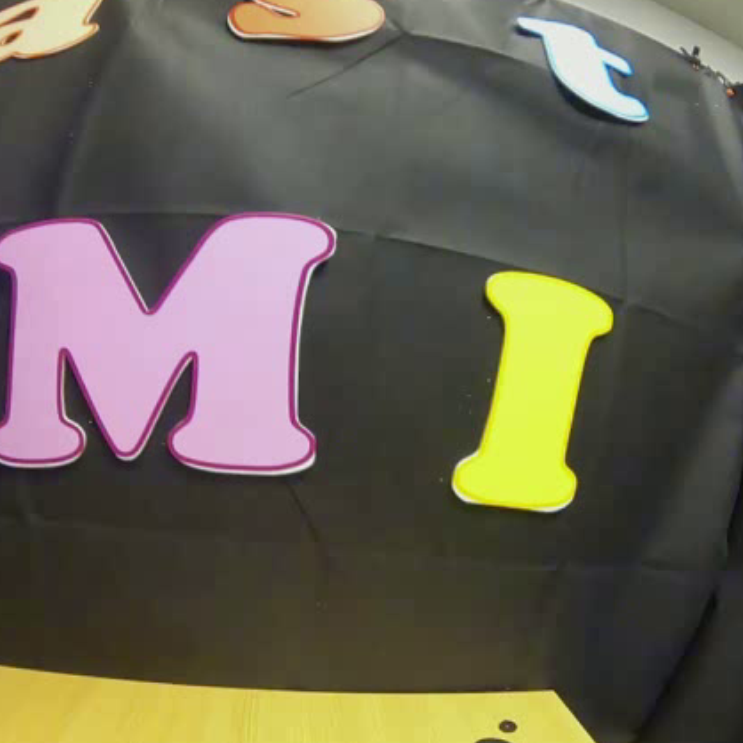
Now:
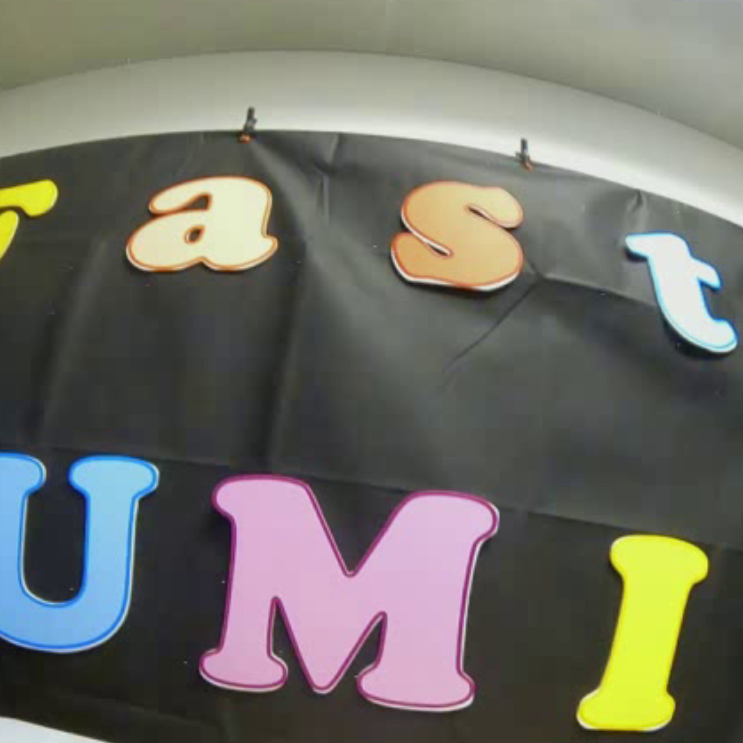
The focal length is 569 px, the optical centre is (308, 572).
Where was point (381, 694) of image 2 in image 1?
[199, 455]
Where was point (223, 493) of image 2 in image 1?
[3, 246]
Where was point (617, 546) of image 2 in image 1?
[495, 281]
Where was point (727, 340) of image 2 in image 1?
[637, 113]
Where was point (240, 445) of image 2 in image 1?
[28, 198]
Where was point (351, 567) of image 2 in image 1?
[151, 303]
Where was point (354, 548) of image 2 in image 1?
[155, 281]
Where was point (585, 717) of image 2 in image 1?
[462, 487]
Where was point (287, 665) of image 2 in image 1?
[83, 430]
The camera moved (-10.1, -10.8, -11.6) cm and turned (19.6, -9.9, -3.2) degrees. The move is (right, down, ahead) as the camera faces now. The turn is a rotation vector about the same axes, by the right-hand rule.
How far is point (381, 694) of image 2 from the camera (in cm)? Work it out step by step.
In image 1: (199, 455)
Lens distortion: too large to triangulate
Estimated depth ≈ 69.8 cm
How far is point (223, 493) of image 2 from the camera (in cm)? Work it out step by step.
In image 1: (3, 246)
Lens distortion: too large to triangulate
Estimated depth ≈ 70.2 cm
